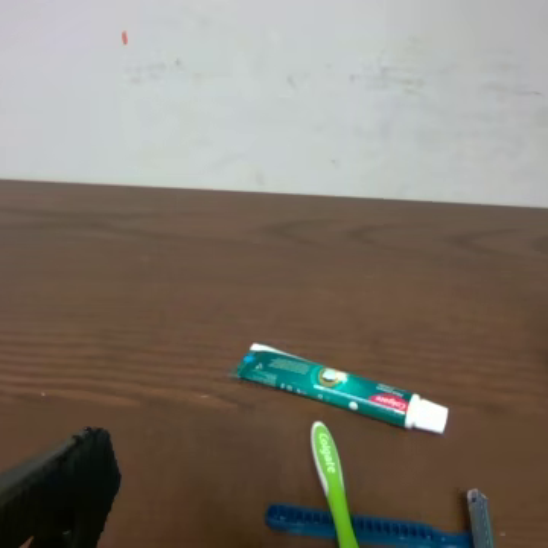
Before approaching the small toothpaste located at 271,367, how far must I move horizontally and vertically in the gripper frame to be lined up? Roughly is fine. left 5 cm, down 13 cm
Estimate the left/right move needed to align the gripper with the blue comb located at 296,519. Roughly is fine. left 2 cm
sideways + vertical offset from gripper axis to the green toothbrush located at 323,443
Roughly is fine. left 1 cm, down 15 cm
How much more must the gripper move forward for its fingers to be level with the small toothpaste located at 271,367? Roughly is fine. 20 cm
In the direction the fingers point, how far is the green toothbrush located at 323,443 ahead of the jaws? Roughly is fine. 15 cm
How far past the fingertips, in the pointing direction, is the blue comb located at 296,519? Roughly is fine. 10 cm
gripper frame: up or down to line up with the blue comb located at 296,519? down
